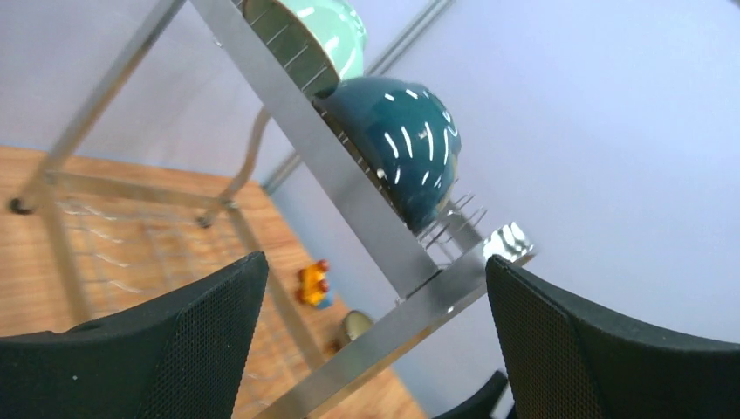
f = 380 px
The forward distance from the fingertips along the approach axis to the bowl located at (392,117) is 11cm.
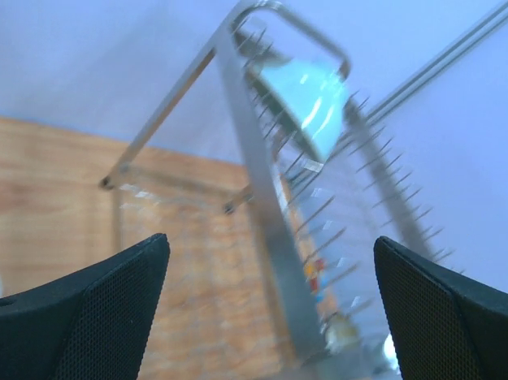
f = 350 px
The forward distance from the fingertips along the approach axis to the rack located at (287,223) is 8cm.
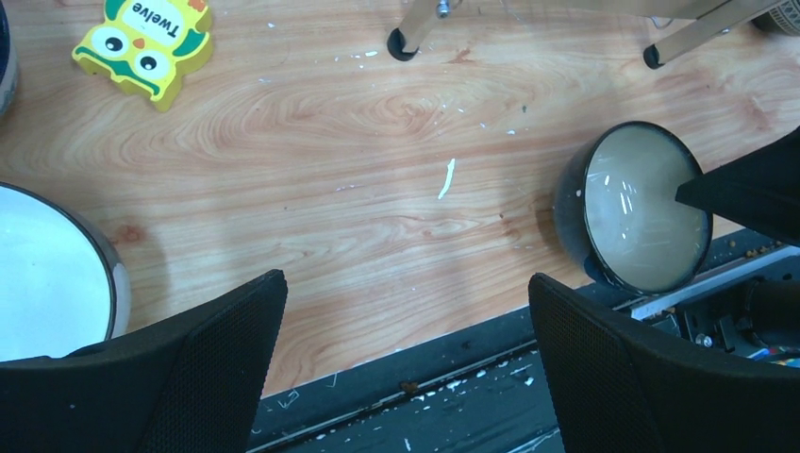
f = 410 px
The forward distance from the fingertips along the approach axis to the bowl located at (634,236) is 11cm.
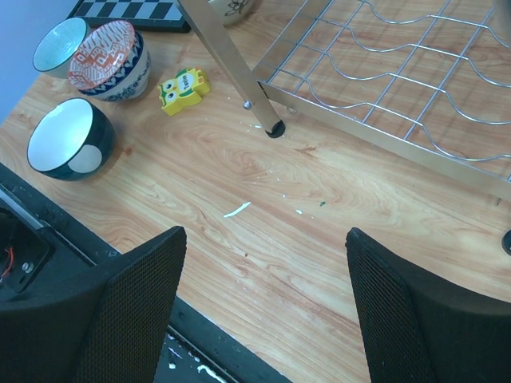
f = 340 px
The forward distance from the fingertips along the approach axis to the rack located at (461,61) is 25cm.
